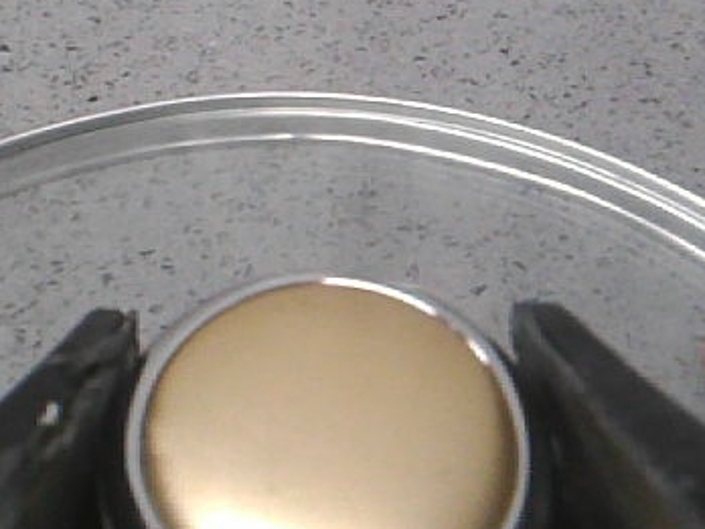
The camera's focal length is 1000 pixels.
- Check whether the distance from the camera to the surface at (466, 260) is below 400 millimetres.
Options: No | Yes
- Yes
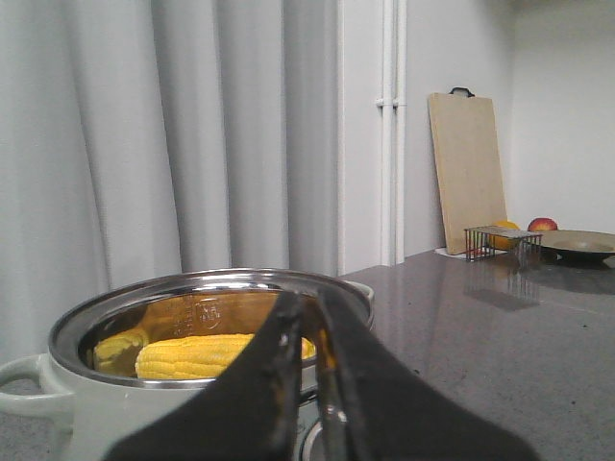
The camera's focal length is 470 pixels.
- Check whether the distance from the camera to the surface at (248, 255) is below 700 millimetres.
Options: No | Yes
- No
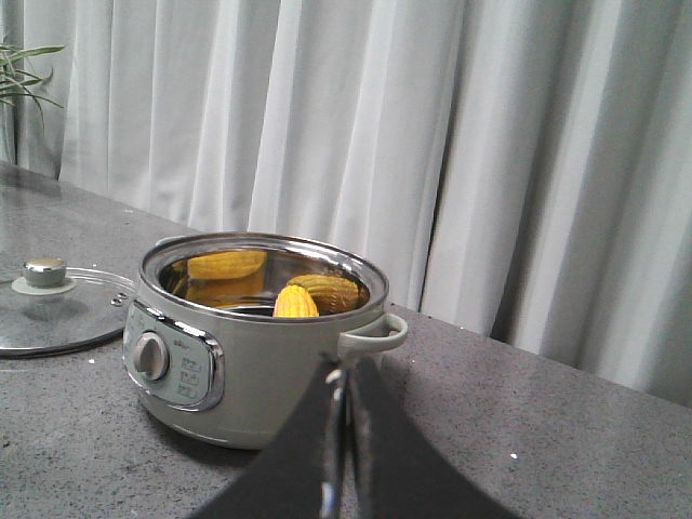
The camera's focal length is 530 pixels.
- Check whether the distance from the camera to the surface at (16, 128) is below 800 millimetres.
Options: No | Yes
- No
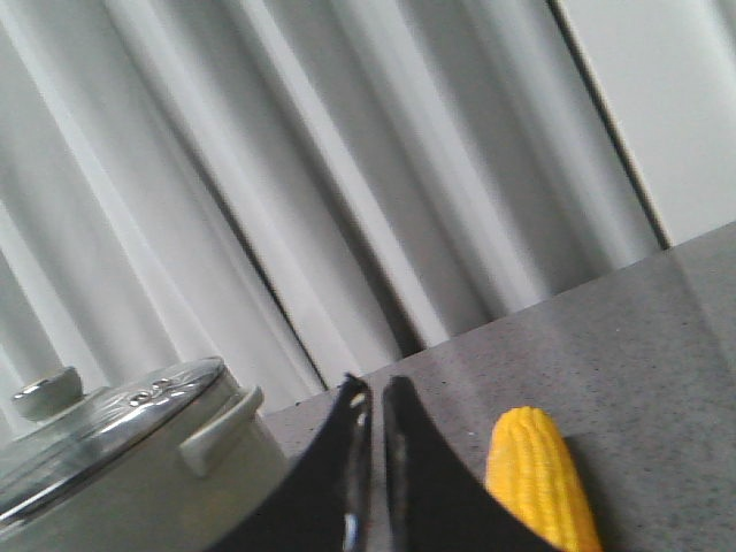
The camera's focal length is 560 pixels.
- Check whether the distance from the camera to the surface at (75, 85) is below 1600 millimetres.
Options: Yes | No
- Yes
